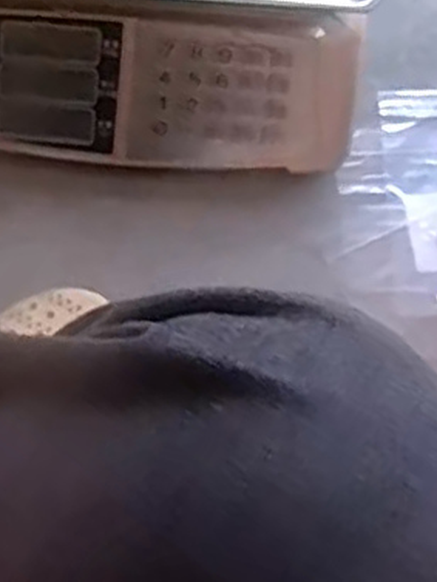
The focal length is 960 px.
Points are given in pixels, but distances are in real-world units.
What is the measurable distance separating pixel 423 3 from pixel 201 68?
0.219 meters

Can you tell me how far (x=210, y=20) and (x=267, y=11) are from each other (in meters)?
0.042

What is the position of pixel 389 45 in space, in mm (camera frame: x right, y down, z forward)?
(139, -198, 769)

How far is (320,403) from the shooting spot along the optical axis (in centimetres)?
29.7

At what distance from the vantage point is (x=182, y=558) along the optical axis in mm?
281

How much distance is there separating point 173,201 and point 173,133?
62 millimetres

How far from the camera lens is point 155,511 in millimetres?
284

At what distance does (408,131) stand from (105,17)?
26.0 centimetres

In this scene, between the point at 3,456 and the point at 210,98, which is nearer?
the point at 3,456

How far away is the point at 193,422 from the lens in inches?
11.50

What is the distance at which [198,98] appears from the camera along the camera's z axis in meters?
0.698

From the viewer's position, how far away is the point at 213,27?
2.204 ft

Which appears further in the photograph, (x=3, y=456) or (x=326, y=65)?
(x=326, y=65)

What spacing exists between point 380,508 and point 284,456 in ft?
0.101

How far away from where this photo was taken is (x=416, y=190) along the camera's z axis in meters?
0.761

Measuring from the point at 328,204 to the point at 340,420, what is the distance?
0.470 metres

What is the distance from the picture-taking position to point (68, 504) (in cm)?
28.9

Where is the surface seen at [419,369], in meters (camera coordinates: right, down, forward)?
(0.067, 0.025, 0.339)

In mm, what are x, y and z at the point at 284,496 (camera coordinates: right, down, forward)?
(18, 57, 284)

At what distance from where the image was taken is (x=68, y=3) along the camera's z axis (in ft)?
2.143
